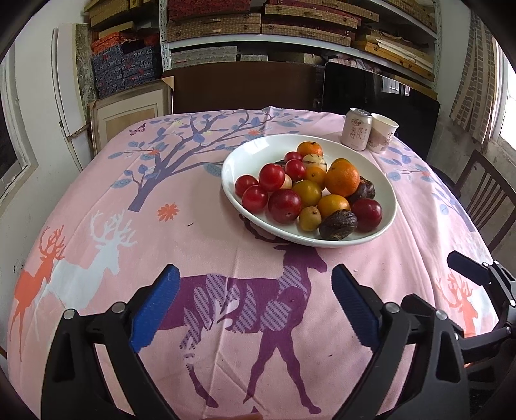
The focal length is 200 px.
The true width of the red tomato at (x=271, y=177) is 3 centimetres.
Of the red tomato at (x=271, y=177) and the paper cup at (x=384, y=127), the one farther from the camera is the paper cup.
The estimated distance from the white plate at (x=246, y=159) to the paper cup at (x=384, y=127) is 32 centimetres.
